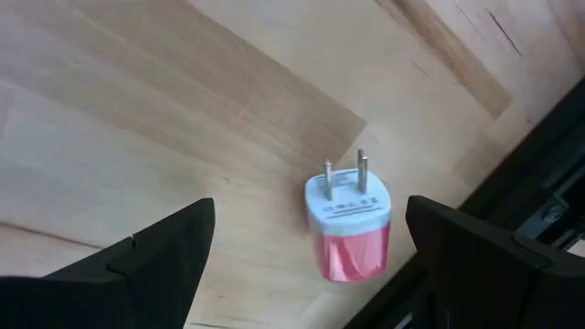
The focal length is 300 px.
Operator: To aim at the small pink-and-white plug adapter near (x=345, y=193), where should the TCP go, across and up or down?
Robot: right: 0.011 m, then up: 0.004 m
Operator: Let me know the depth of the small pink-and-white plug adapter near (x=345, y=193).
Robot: approximately 0.115 m
